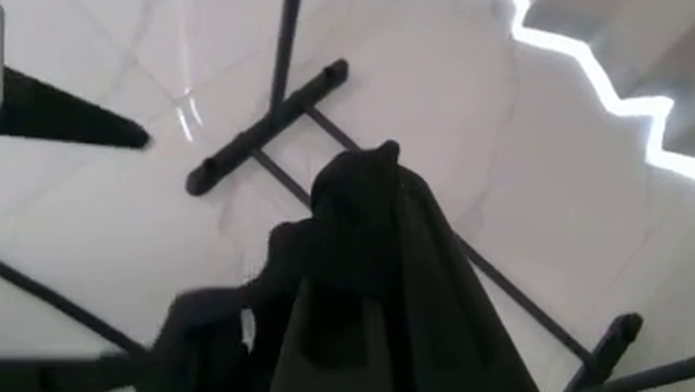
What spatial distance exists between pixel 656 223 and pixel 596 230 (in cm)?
12.6

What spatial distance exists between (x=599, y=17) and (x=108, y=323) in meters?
1.065

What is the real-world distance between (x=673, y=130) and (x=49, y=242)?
1163 millimetres

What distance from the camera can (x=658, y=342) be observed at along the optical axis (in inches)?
43.81

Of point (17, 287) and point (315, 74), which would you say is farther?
point (315, 74)

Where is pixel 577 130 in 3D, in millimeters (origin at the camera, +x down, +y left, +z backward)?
(-134, -471, -1265)

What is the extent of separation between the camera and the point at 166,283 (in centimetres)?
99.2

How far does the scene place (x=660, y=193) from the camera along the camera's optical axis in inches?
48.27

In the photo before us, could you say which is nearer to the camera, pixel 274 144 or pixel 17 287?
pixel 17 287

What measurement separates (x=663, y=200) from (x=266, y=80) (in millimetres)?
822

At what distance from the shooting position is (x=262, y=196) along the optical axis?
109.6 centimetres

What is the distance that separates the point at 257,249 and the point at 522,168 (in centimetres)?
55.2

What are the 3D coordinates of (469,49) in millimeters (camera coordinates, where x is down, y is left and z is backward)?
(-313, -261, -1311)

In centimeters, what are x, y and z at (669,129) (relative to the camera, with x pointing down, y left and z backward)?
(-13.1, -62.8, -120.6)

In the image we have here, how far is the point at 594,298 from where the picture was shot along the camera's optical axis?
44.73 inches

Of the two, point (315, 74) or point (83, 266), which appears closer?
point (83, 266)

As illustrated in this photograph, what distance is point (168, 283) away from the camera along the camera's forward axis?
0.992 m

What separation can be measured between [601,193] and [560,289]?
0.750 ft

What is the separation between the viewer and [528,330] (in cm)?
108.7

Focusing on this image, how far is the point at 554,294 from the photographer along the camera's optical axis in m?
1.127

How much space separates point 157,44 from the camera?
1.187 meters
